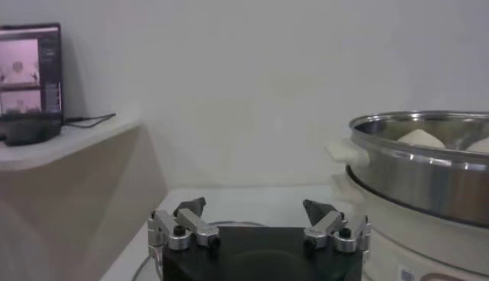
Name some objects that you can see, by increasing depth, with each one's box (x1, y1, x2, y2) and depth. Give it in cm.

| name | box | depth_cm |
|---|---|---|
| stainless steel steamer basket | [347, 111, 489, 228] | 24.7 |
| white electric steamer pot | [326, 111, 489, 281] | 26.8 |
| white steamed bun | [398, 129, 445, 149] | 40.6 |
| black tablet | [0, 24, 63, 121] | 65.5 |
| black cable | [64, 113, 116, 128] | 66.9 |

